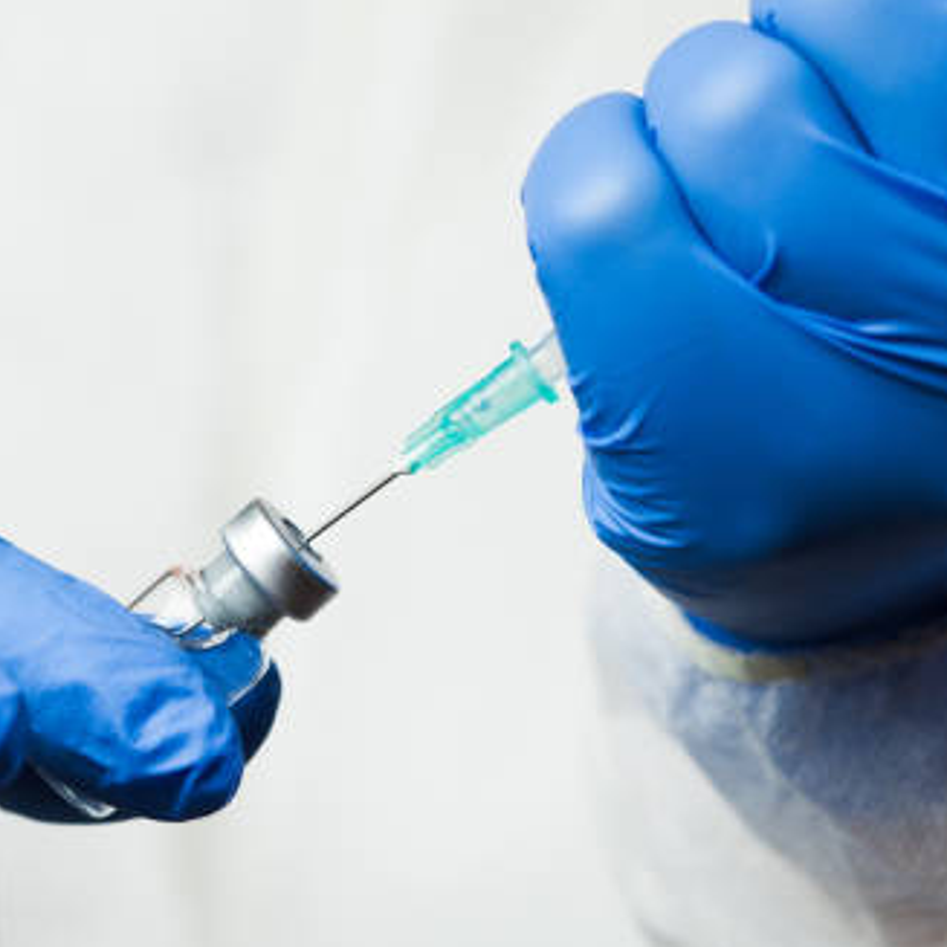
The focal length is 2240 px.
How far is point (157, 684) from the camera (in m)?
0.254
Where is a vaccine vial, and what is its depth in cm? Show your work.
Pixel: (233, 598)
Edge pixels: (53, 792), (296, 525)
Apparent size = sqrt((296 - 53)^2 + (792 - 525)^2) = 361 px
Physical size ≈ 4.1 cm
Distance from the camera = focal length * physical size / apparent size = 2240 * 4.1 / 361 = 25.4 cm
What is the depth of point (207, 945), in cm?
34.5
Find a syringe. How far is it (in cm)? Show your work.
Pixel: (473, 415)
Edge pixels: (308, 537), (560, 348)
Apparent size = sqrt((560 - 308)^2 + (537 - 348)^2) = 315 px
Physical size ≈ 3.6 cm
Distance from the camera = focal length * physical size / apparent size = 2240 * 3.6 / 315 = 25.6 cm
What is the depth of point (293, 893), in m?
0.340
